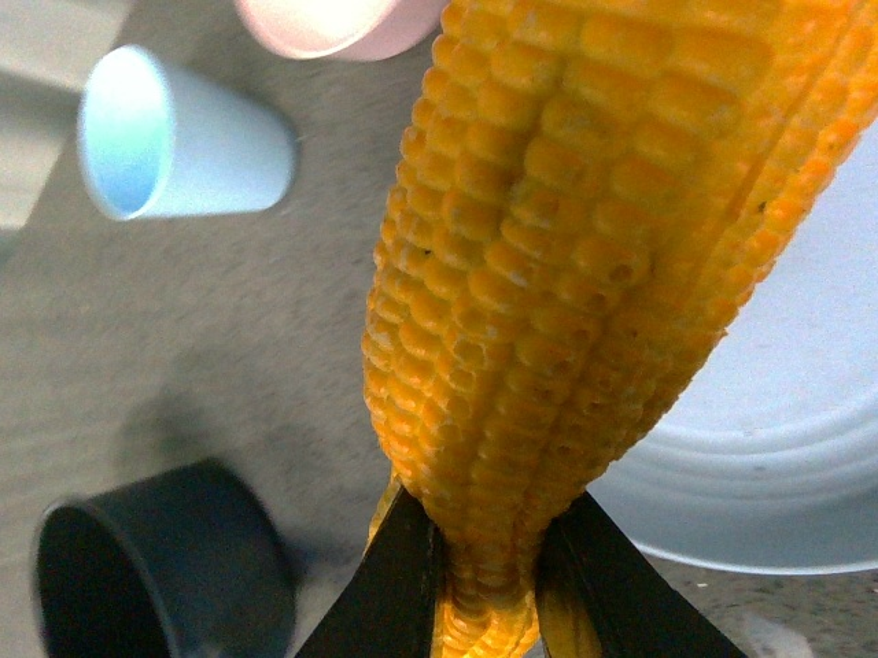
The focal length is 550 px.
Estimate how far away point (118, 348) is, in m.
0.426
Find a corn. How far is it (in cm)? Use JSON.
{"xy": [618, 161], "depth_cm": 5.6}
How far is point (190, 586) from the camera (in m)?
0.286
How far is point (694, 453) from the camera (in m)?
0.196
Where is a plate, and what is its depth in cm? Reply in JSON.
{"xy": [755, 479], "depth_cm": 18.6}
